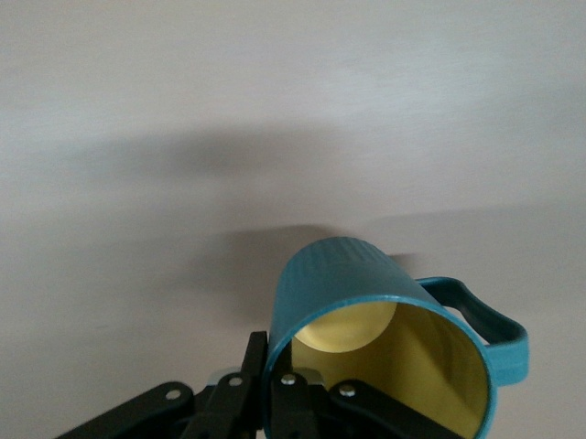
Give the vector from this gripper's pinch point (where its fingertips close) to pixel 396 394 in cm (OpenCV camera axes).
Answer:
(6.0, 2.6, 0.9)

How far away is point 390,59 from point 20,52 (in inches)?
9.50

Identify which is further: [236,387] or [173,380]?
[173,380]

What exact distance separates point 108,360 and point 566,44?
0.398 meters

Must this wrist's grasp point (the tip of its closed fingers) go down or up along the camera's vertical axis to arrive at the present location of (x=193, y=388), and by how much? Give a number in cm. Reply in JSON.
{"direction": "down", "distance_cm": 8.1}

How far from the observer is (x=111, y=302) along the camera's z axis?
278 millimetres

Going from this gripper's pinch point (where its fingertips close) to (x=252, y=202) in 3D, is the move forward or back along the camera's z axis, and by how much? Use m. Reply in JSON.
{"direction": "forward", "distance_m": 0.087}

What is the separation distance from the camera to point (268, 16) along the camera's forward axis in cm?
21.8

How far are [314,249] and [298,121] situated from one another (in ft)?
0.301

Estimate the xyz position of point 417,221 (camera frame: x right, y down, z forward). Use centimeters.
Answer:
(8.6, 0.1, 24.8)

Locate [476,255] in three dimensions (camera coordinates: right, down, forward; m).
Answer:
(0.130, 0.025, 0.252)

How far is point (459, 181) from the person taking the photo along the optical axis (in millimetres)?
239

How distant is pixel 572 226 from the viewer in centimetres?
24.3

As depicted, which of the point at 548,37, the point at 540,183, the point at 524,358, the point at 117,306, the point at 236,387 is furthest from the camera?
the point at 117,306

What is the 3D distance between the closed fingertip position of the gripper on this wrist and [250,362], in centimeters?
3.2

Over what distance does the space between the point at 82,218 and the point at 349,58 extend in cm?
22.0

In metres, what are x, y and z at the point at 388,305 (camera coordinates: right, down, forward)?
(0.055, 0.050, 0.207)

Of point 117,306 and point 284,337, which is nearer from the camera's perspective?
point 284,337

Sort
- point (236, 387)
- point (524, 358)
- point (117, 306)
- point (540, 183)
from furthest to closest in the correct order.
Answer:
point (117, 306), point (540, 183), point (524, 358), point (236, 387)

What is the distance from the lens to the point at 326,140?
0.236 m

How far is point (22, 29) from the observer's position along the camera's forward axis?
22.8 centimetres

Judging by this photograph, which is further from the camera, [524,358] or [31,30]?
[31,30]

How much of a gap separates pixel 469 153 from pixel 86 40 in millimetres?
261

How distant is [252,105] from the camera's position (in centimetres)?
23.3

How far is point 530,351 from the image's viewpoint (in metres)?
0.270

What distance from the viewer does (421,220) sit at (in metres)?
0.247

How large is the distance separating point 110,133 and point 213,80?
82 millimetres
